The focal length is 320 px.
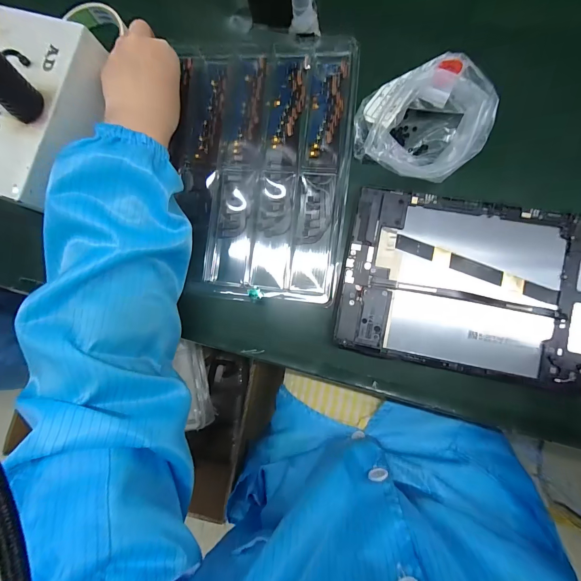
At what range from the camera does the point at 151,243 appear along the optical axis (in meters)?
0.251

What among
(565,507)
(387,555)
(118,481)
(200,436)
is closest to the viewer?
(118,481)

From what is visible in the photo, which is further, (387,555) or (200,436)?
(200,436)

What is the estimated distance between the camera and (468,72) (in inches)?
11.05

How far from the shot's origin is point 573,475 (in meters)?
0.866

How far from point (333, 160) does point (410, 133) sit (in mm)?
83

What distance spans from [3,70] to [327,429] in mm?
478

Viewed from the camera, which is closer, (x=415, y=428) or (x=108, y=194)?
(x=108, y=194)

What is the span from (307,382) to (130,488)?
28.0 cm

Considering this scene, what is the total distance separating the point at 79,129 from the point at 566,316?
0.453 m

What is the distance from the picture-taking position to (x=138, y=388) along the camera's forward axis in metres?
0.238

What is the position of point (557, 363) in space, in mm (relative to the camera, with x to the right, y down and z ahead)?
(224, 61, 266)

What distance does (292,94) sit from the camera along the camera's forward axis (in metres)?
0.339

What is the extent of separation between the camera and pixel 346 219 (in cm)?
31.9

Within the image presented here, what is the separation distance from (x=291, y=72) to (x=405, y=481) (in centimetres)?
46.9

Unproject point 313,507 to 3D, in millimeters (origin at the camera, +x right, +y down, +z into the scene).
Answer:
(20, 188, 274)

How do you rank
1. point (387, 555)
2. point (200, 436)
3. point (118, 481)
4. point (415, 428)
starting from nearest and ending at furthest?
point (118, 481), point (387, 555), point (415, 428), point (200, 436)

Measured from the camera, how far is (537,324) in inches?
10.82

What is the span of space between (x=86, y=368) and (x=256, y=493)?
38.6cm

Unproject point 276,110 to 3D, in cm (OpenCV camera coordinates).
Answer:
(-1.5, -19.3, 33.9)

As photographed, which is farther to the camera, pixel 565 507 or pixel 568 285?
pixel 565 507

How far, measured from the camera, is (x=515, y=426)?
29.4 centimetres

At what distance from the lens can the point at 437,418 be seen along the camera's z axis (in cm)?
42.6
